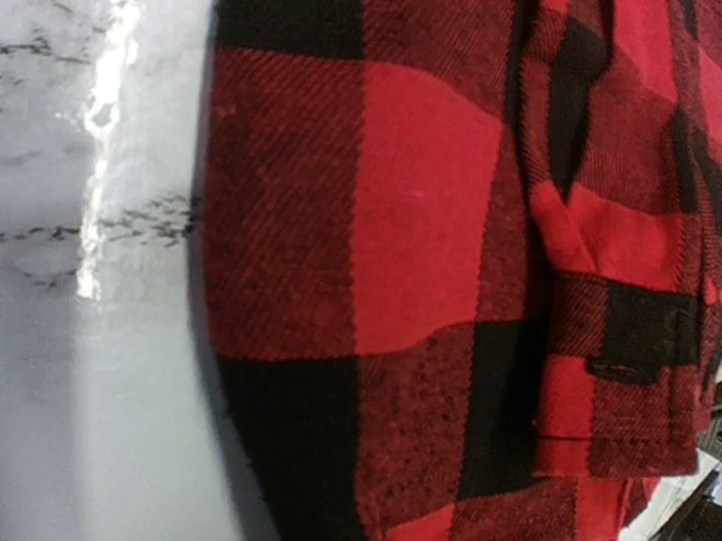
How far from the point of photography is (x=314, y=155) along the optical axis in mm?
65

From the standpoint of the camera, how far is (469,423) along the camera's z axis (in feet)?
0.30

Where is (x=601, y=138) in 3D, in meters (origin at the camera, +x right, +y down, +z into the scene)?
(0.055, -0.031, 0.103)

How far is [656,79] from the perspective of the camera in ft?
0.38

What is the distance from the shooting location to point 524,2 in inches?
3.41

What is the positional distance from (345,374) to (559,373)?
4.9cm

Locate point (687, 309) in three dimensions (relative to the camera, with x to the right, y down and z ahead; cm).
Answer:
(7.6, 0.8, 9.9)

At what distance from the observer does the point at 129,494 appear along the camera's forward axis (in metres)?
0.06

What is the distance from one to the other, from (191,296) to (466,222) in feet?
0.16

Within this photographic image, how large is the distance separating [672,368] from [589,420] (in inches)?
0.97

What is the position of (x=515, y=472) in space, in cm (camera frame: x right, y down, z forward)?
(3.5, 4.4, 10.1)

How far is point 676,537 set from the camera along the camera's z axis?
344 mm

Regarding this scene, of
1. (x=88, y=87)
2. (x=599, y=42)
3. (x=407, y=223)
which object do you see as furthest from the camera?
(x=599, y=42)

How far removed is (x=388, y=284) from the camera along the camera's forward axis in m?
0.07

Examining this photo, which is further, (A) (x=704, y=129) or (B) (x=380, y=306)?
(A) (x=704, y=129)

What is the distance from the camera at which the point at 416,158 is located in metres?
0.07

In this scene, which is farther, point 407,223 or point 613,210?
point 613,210

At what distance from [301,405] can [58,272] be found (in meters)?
0.04

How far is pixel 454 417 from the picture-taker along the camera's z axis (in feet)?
0.29

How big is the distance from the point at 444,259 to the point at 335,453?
36 mm

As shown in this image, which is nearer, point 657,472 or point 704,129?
point 657,472

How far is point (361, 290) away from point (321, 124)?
2.4 centimetres

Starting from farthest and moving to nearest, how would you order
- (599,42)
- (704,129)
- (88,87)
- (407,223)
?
1. (704,129)
2. (599,42)
3. (407,223)
4. (88,87)
